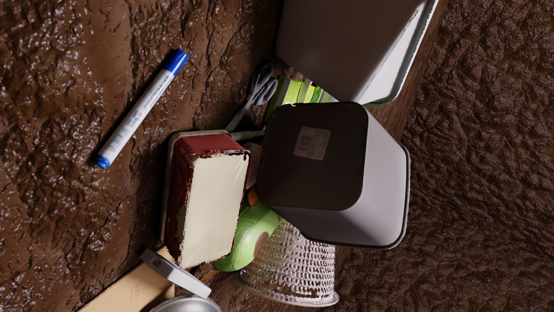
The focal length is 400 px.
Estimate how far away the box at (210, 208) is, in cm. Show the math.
Edges: (210, 130), (195, 266)
Actual span parallel to the image plane: about 17.5 cm
Span in the image = sqrt((210 - 195)^2 + (266 - 130)^2) = 137 px
Distance from the camera = focal length * actual span / span in the image = 400 * 17.5 / 137 = 51.1 cm
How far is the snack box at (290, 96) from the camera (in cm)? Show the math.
Edges: (282, 76), (265, 122)
Actual span parallel to the image plane: about 9.3 cm
Span in the image = sqrt((282 - 265)^2 + (122 - 76)^2) = 49 px
Distance from the camera = focal length * actual span / span in the image = 400 * 9.3 / 49 = 75.9 cm
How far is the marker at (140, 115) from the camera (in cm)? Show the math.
Edges: (184, 52), (98, 165)
Actual span parallel to the image plane: about 14.4 cm
Span in the image = sqrt((184 - 98)^2 + (165 - 52)^2) = 142 px
Distance from the camera = focal length * actual span / span in the image = 400 * 14.4 / 142 = 40.6 cm
